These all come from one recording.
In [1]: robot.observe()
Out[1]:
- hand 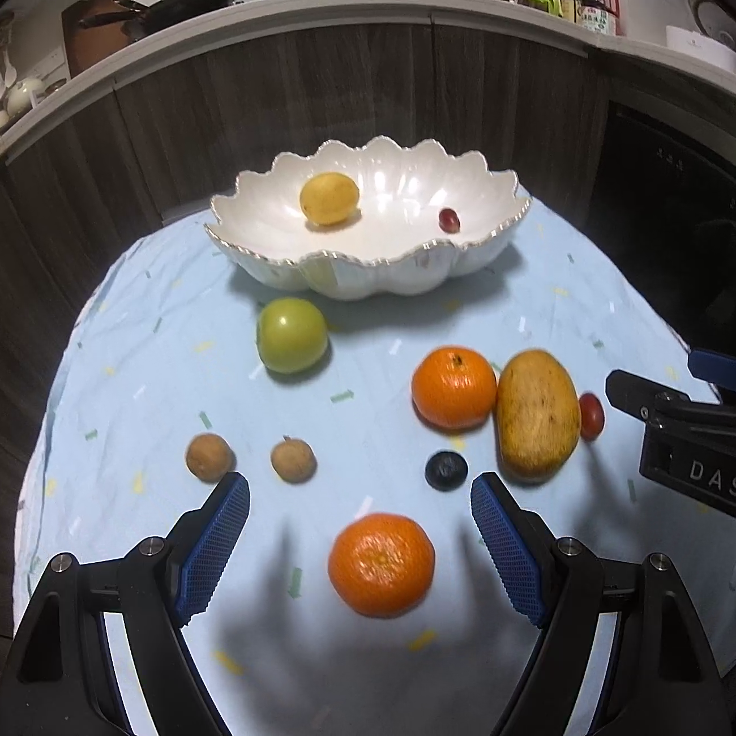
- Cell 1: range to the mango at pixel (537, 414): 16 cm
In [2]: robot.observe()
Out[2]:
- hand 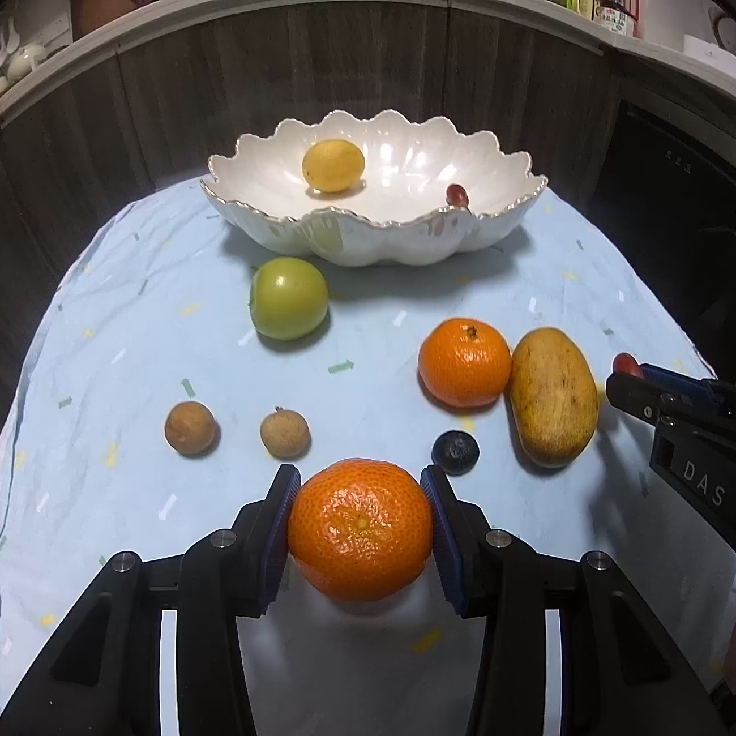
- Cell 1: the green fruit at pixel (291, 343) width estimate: 4 cm
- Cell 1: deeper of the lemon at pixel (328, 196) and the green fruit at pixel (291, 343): the lemon
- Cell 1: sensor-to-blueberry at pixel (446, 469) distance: 17 cm
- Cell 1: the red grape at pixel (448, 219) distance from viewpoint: 30 cm
